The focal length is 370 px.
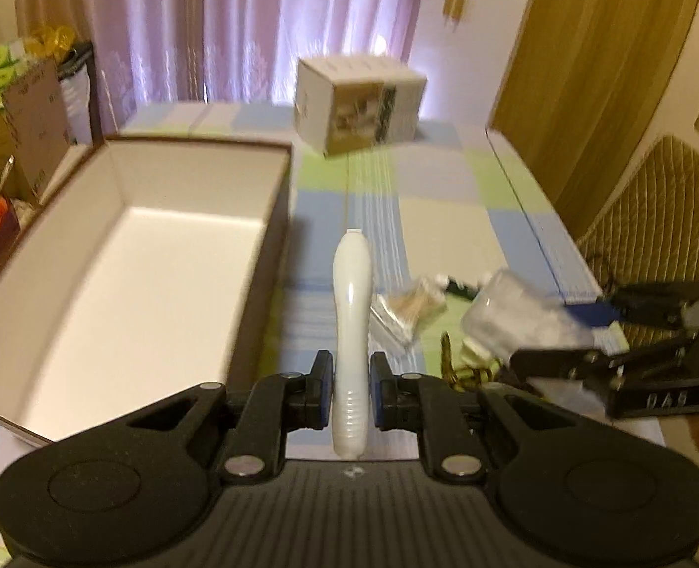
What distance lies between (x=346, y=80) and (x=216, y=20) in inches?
39.70

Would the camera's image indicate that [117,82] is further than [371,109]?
Yes

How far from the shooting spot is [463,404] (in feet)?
0.285

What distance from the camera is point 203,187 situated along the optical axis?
1.357ft

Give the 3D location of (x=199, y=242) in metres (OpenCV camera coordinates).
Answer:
(-0.181, -0.049, 0.418)

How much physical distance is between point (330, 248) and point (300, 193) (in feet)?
0.371

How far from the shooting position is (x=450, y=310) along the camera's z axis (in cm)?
41.3

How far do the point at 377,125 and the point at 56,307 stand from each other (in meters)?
0.534

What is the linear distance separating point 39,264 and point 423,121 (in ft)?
2.348

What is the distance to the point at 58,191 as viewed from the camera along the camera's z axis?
29.0 centimetres

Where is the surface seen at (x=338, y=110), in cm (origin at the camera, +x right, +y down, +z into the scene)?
(-1.7, -25.7, 51.0)

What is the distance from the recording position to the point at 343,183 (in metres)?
0.537

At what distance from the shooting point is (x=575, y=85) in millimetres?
636

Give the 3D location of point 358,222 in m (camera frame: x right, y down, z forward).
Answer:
(0.011, -0.082, 0.488)

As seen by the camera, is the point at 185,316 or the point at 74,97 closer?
the point at 185,316

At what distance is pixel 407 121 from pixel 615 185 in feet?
2.490

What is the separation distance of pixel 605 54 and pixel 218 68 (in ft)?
4.369

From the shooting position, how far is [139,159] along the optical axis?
38.2 cm

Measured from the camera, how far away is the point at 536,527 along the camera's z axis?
4.2 centimetres

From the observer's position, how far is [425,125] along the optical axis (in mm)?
702

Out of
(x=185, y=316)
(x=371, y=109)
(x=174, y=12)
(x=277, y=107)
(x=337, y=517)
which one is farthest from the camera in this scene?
(x=174, y=12)

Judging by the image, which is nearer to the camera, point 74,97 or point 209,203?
point 209,203

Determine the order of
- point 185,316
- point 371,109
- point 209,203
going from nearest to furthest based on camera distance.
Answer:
point 185,316, point 209,203, point 371,109
